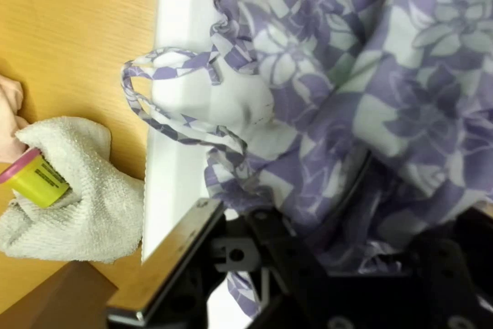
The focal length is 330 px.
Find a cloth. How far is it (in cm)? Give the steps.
Position in the image: (87, 229)
Endpoints: (62, 260), (71, 117)
Apparent size = sqrt((71 - 62)**2 + (260 - 117)**2) = 143 px
True size ~ 15.8 cm
Distance from the camera = focal length * true size / apparent size = 330 * 15.8 / 143 = 36.5 cm
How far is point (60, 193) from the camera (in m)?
0.374
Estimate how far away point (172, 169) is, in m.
0.256
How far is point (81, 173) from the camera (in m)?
0.353
